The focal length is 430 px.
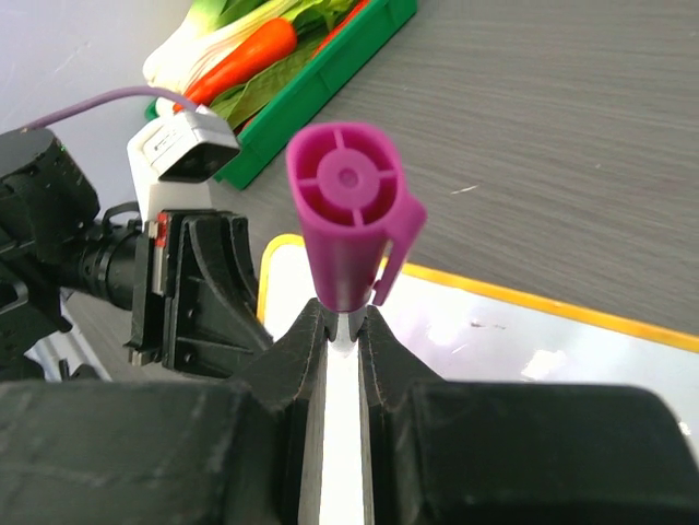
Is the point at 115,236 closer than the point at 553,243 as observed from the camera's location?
Yes

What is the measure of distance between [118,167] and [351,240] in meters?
0.692

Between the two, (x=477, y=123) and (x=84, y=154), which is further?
(x=84, y=154)

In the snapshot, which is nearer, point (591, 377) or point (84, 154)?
point (591, 377)

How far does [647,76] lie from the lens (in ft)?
1.240

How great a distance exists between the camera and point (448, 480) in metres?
0.032

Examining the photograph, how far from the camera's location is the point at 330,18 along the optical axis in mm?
524

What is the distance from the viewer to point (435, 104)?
0.472 m

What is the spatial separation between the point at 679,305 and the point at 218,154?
32.2 centimetres

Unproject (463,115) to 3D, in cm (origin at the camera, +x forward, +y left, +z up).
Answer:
(44.8, -11.8, 15.4)

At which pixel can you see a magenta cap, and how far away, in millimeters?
[350,208], 61 millimeters

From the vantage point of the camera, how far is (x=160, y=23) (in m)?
0.602

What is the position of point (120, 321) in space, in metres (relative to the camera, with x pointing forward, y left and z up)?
(0.526, 0.286, -0.073)

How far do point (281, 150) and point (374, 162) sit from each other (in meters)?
0.505

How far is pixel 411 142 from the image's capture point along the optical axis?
461 mm

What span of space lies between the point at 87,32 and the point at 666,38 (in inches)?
25.92

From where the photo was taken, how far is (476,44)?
19.26 inches

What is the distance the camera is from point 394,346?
3.99 inches
